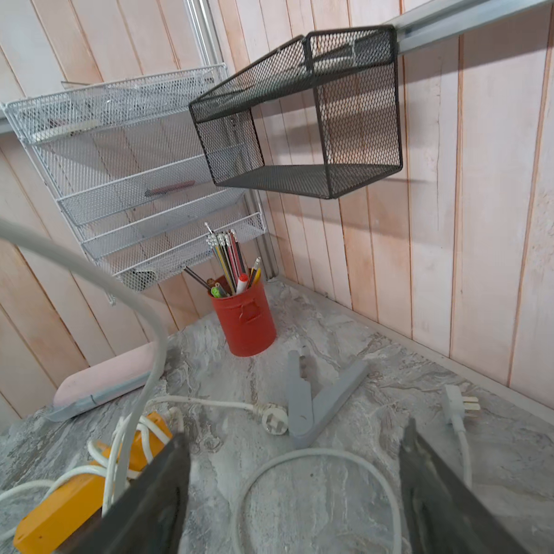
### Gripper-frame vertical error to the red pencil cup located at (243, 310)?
Go 187 millimetres down.

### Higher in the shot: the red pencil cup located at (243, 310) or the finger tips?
In the shot, the red pencil cup located at (243, 310) appears higher than the finger tips.

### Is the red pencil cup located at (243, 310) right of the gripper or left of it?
Should be left.

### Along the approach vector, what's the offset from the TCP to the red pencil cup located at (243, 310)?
Looks like 361 millimetres.

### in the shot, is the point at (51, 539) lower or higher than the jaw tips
In the shot, the point at (51, 539) appears lower than the jaw tips.

